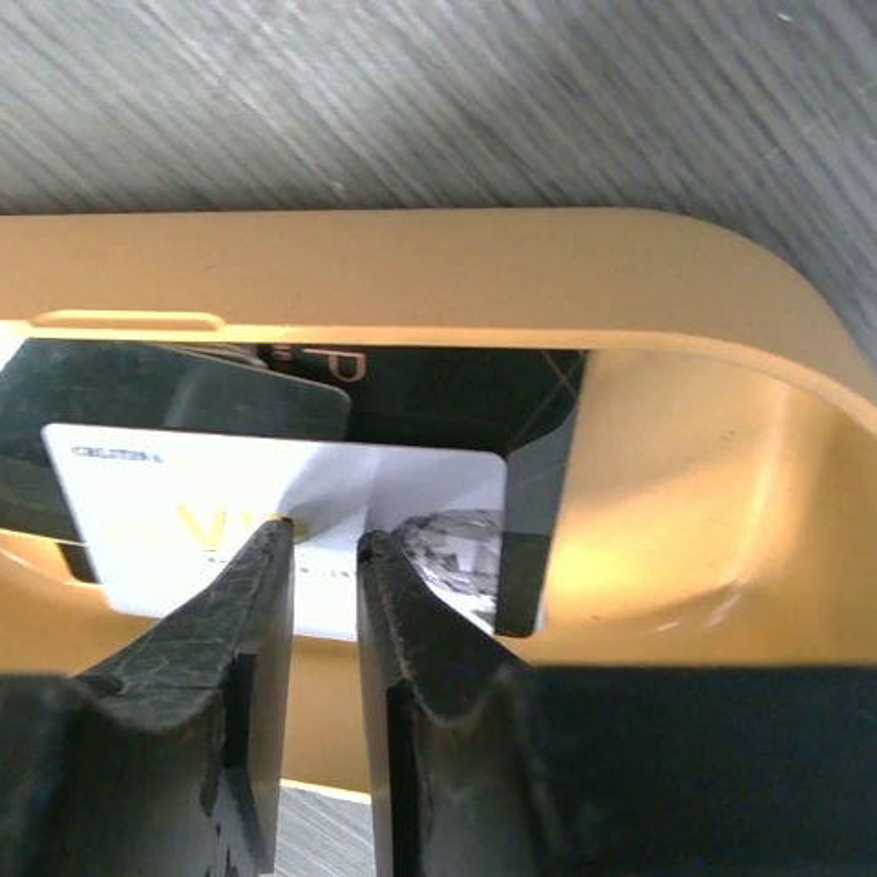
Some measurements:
From the fingertips, the distance to the bright white card at pixel (172, 492) comes to 30 millimeters.
